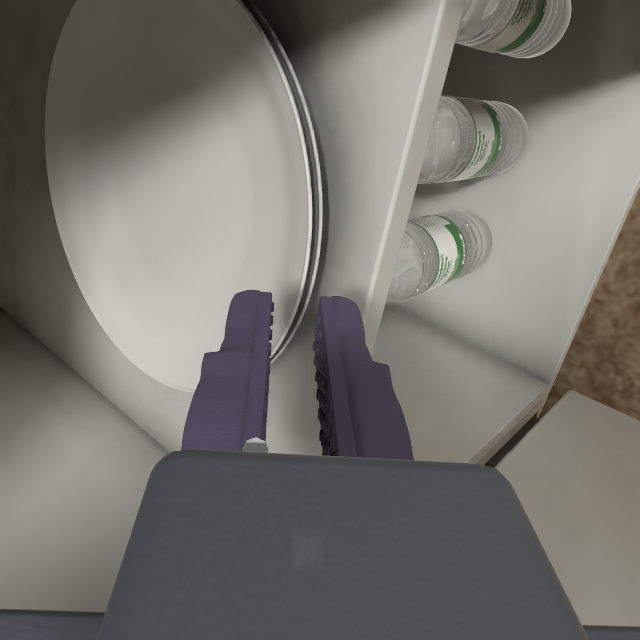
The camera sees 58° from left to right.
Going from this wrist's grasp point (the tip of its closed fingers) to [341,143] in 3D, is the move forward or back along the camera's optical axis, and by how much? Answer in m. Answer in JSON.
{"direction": "forward", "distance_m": 0.066}

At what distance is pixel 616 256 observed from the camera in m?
0.591

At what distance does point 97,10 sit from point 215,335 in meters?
0.164

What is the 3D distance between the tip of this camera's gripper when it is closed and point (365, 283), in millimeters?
81

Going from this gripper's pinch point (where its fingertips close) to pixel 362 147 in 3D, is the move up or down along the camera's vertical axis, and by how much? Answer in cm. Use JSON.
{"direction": "up", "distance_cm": 6.8}

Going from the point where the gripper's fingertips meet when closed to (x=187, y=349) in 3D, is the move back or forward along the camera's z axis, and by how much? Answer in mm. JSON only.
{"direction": "forward", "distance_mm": 136}

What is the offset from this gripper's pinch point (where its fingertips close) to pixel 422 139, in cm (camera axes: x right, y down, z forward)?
(4.7, -6.9, 5.3)

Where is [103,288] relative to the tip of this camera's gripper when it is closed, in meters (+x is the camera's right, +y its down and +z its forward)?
(-0.118, -0.018, 0.170)

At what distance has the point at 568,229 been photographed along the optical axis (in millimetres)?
512

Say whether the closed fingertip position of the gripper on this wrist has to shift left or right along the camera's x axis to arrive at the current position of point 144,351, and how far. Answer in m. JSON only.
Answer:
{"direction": "left", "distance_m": 0.089}

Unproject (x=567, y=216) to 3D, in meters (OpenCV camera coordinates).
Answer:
(0.217, -0.091, 0.510)

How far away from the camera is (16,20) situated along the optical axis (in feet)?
1.205

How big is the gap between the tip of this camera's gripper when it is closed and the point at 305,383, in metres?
0.116

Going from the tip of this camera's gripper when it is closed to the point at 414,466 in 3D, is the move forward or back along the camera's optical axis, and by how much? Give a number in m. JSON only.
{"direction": "back", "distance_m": 0.118}

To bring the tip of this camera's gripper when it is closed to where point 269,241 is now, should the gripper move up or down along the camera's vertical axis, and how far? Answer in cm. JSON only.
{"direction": "up", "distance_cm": 3.4}

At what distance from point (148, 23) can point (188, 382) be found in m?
0.171

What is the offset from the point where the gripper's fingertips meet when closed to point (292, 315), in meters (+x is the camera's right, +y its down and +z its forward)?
(-0.004, -0.002, 0.069)

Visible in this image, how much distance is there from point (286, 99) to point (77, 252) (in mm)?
187

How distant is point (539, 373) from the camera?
0.561 m

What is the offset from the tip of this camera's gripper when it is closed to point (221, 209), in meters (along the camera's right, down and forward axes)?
(-0.038, -0.051, 0.102)
